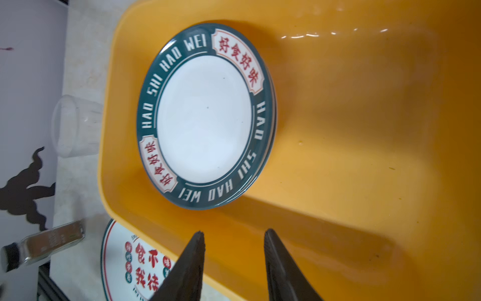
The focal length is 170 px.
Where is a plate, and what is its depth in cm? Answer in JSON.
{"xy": [208, 115], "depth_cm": 20.3}
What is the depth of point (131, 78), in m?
0.236
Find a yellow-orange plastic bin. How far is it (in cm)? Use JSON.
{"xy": [364, 191], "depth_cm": 15.2}
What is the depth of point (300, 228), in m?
0.176
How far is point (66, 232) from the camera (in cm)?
35.8
